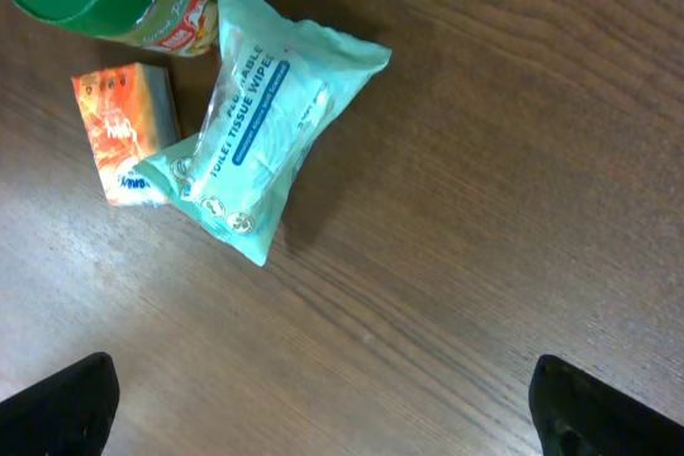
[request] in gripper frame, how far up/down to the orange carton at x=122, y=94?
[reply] 45 mm up
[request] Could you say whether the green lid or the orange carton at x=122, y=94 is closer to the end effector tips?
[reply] the green lid
